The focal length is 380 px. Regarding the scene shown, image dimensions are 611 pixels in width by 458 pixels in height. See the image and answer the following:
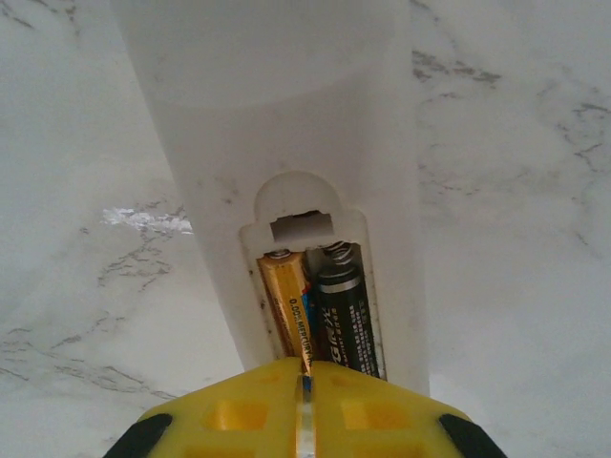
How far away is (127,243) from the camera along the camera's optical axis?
3.93 inches

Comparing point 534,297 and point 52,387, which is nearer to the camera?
point 534,297

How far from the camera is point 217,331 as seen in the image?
0.113 metres

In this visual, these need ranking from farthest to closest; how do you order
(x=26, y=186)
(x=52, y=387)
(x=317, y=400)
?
(x=52, y=387), (x=26, y=186), (x=317, y=400)

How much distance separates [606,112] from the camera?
0.266 feet

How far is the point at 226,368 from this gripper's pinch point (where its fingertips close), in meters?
0.038

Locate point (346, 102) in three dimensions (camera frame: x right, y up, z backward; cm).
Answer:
(0.8, 2.4, -7.0)

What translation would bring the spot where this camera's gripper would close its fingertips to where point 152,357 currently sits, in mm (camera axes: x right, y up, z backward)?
(-49, -4, -25)

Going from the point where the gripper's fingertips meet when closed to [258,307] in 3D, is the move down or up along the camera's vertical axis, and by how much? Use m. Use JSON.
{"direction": "up", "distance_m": 0.018}

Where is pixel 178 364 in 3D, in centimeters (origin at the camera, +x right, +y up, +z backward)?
(-4.1, -4.2, -11.9)

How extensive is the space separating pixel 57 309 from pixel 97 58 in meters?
0.074

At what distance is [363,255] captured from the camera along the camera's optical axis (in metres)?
0.082

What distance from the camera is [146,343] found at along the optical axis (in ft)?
0.381

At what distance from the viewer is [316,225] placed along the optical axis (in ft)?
0.265

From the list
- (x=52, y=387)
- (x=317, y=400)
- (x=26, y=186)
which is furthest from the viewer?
(x=52, y=387)

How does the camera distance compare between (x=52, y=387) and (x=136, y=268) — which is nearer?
(x=136, y=268)

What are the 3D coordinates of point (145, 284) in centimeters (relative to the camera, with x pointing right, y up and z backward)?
(-4.5, -1.5, -10.6)

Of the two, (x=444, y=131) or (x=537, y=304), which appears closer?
(x=444, y=131)

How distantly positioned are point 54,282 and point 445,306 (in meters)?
0.112

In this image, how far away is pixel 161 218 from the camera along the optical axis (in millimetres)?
96

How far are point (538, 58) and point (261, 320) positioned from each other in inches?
3.27

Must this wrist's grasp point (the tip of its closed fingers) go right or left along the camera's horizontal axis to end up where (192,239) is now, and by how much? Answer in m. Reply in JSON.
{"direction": "left", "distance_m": 0.030}

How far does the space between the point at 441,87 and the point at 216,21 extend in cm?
4.7

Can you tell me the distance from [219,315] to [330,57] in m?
0.076

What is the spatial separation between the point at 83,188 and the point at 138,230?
17mm

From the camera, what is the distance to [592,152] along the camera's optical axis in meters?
0.085

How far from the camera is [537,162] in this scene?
8.7cm
